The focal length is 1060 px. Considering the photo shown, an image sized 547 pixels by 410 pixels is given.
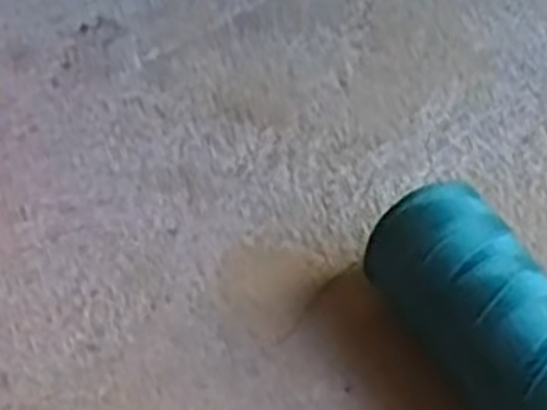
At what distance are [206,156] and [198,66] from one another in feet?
0.28

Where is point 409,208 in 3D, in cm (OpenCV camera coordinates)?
(6.4, 0.2, 50.0)

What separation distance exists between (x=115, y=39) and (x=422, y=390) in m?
0.33

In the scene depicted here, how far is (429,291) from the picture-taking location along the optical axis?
0.48m

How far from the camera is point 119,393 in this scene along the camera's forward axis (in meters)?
0.52

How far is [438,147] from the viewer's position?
0.60 metres

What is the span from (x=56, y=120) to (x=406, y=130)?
0.21 metres

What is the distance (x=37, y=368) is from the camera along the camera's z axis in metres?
0.53

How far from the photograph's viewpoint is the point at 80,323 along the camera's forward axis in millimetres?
542

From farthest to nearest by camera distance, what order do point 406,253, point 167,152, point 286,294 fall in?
point 167,152 > point 286,294 > point 406,253

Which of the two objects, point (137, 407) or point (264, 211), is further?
point (264, 211)

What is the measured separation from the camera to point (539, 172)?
58.5 centimetres

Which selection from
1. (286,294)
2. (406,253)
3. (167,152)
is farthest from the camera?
(167,152)

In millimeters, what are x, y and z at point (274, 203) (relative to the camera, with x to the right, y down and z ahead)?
(1, -1, 582)

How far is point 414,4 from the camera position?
0.69 metres

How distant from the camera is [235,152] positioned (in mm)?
615

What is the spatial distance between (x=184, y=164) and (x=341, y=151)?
0.09m

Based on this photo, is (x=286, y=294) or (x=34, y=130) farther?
(x=34, y=130)

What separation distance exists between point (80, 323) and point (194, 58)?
0.693ft

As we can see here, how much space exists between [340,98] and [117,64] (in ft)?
0.47

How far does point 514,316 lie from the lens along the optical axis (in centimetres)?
45.4

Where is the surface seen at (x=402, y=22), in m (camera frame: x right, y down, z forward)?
(0.082, -0.116, 0.673)
